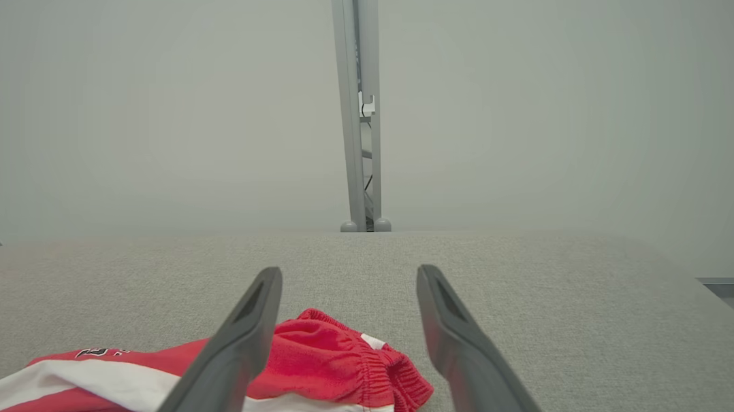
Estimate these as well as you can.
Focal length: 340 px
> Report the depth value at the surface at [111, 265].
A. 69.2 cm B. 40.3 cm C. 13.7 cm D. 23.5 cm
B
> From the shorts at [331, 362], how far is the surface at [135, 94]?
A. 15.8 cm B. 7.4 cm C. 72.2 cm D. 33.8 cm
C
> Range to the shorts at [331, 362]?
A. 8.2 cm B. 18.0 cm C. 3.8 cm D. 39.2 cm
B
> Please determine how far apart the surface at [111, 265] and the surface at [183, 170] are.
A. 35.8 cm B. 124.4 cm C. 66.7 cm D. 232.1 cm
A
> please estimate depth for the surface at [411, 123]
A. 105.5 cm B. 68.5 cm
B
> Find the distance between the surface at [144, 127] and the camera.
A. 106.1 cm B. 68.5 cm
B
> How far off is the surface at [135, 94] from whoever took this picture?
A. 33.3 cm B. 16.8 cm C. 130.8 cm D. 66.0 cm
D
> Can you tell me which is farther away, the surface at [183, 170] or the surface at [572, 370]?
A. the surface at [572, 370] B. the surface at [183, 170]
B
